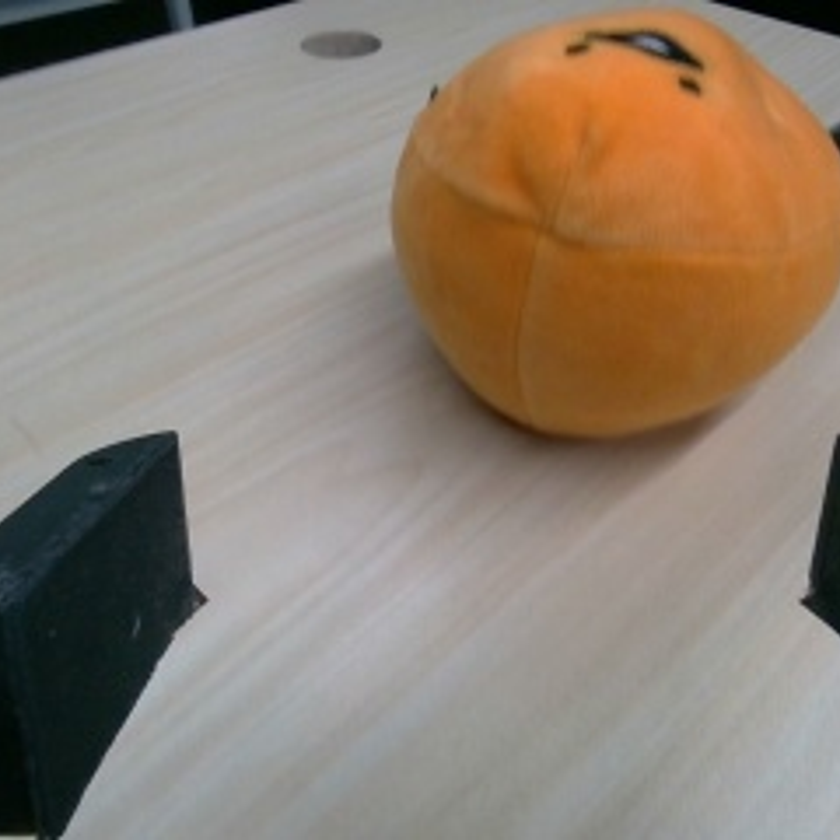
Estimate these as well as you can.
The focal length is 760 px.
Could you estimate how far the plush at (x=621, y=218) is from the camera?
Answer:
16.3 cm
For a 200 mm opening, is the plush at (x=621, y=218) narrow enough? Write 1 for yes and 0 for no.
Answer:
1
